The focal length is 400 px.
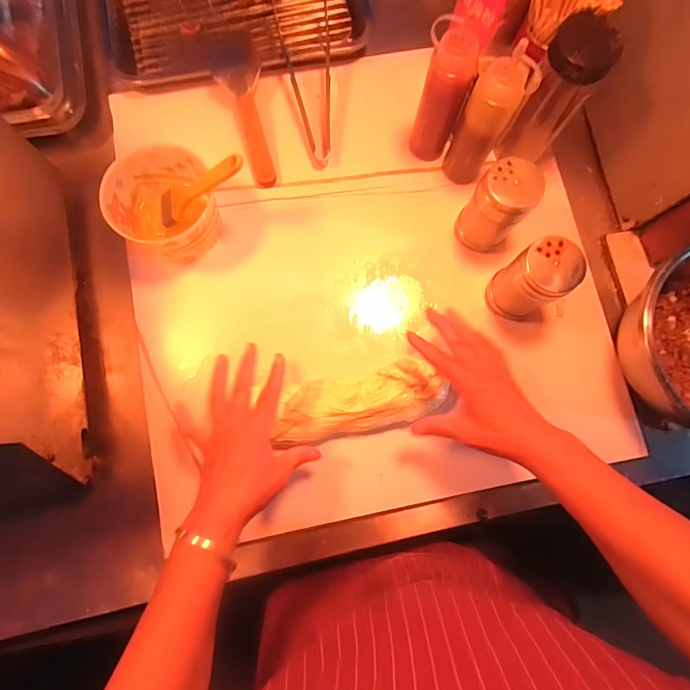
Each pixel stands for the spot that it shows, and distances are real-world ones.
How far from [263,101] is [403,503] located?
542 mm

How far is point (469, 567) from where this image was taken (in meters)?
0.397

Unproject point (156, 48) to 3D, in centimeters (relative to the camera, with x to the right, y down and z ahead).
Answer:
(-25.9, -40.7, 55.4)

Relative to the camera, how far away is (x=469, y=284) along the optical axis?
511 mm

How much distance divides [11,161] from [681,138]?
0.702 meters

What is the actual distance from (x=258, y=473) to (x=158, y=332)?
23.5cm

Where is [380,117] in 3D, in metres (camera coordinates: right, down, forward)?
(0.047, -0.306, 0.544)

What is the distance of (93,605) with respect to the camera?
442 millimetres

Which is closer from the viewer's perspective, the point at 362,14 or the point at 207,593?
the point at 207,593

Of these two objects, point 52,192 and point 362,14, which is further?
point 362,14

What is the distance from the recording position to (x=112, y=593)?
1.473ft

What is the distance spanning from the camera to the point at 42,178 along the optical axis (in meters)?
0.459

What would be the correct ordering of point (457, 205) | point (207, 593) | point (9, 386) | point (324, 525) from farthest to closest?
point (457, 205) > point (324, 525) > point (9, 386) > point (207, 593)

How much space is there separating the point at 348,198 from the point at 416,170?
0.101 m

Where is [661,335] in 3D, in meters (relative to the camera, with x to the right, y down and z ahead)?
(0.384, -0.011, 0.490)

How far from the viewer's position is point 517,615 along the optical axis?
309 mm

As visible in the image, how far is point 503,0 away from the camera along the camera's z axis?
1.380 ft

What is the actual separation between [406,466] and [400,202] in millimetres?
324

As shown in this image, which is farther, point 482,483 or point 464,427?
point 482,483

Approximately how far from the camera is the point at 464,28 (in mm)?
380

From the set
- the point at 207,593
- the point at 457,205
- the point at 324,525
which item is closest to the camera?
the point at 207,593

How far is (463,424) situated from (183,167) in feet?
1.390

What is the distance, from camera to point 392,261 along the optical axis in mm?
508
